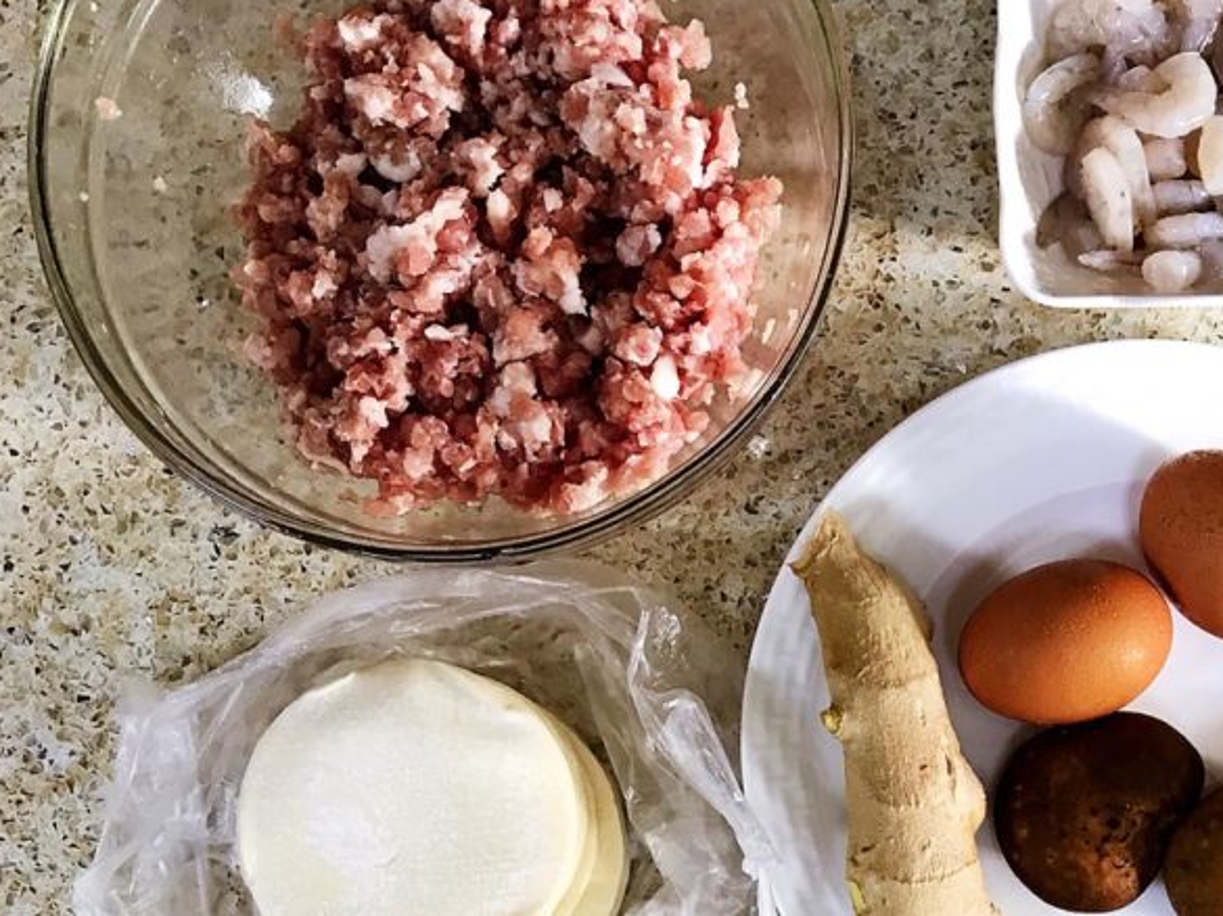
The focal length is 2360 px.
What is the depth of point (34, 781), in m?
0.67
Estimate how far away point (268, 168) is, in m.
0.60
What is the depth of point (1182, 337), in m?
0.65
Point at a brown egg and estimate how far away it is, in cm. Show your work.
Position in the image: (1067, 643)
Endpoints: (962, 670), (1171, 615)
Apparent size = √((1171 − 962)² + (670 − 615)²) = 216 px
Actual size ≈ 5.6 cm
Depth = focal length × actual size ÷ apparent size = 2360 × 5.6 ÷ 216 = 61.2 cm
